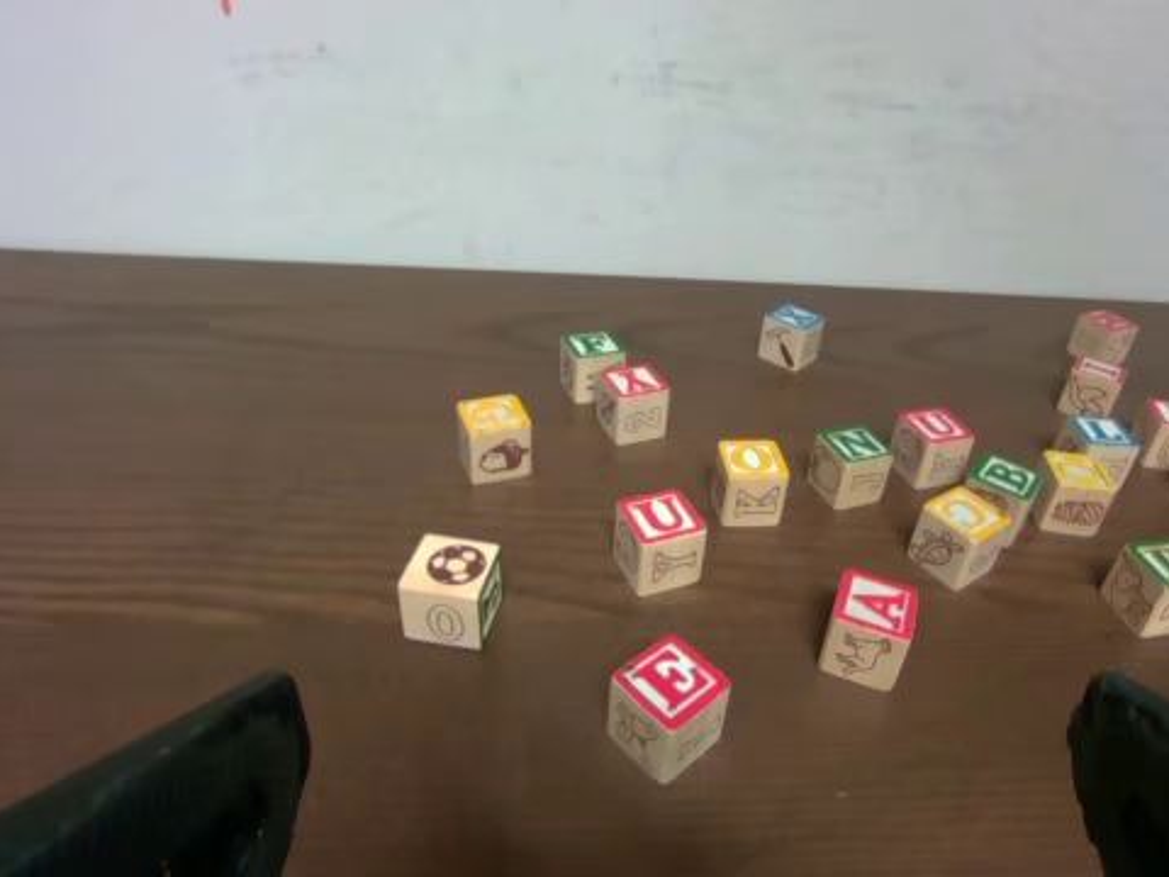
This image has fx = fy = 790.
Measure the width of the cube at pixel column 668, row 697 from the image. I'd say 4.1 cm.
